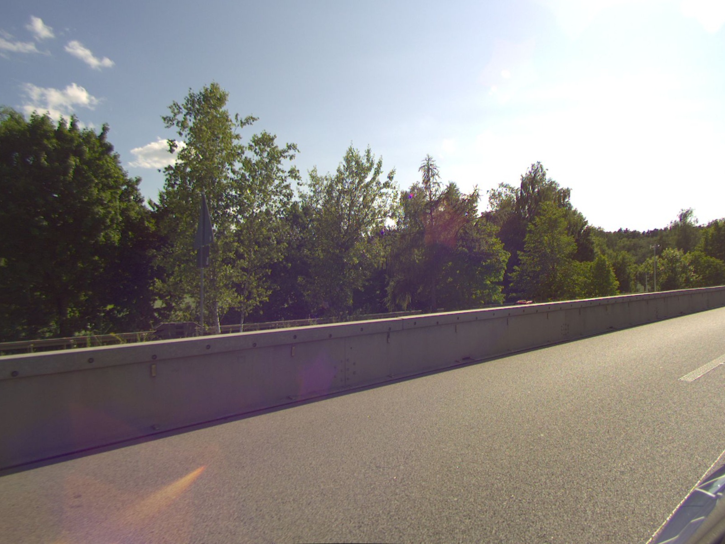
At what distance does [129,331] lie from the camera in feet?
83.6

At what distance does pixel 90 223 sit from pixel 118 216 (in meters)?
1.46

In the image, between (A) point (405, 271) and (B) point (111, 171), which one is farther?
(B) point (111, 171)

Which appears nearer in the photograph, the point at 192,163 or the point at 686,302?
the point at 192,163

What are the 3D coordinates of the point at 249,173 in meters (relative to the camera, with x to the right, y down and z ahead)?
(-3.35, -2.82, 13.24)

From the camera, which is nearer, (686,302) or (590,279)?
(686,302)

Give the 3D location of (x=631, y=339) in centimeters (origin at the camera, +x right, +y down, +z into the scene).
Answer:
(548, 133, 935)

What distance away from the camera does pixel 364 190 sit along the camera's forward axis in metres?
14.4

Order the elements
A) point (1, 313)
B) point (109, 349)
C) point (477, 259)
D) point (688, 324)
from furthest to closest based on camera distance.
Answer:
point (1, 313), point (477, 259), point (688, 324), point (109, 349)

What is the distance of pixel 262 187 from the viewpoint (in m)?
13.8

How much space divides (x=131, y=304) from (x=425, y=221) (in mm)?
19588

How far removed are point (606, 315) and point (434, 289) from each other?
25.8 ft

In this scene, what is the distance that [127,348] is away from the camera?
304 inches

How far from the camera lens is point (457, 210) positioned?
17.3 metres

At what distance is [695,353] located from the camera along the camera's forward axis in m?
8.00

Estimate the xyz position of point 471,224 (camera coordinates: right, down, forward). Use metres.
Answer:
(4.22, -1.80, 17.71)

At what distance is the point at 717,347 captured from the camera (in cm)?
865

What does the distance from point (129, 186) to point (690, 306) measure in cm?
2784

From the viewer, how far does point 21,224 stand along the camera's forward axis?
21546mm

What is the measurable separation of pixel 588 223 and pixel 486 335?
208ft

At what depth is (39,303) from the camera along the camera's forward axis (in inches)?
907

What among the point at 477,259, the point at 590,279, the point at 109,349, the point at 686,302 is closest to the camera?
the point at 109,349

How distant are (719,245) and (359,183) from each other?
1973 inches
